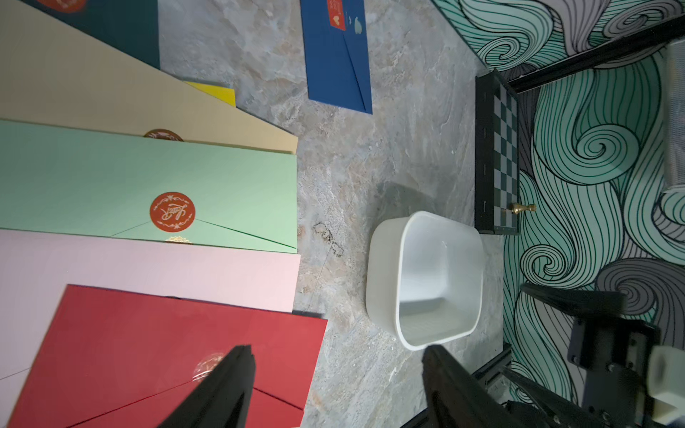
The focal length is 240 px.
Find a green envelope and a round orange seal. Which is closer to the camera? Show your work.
Green envelope: at (92, 185), depth ≈ 16.7 cm
Round orange seal: at (172, 211), depth ≈ 19.6 cm
Depths: 16.7 < 19.6
Closer to the camera: green envelope
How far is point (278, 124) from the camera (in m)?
0.257
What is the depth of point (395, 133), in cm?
38.0
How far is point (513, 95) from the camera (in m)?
0.626
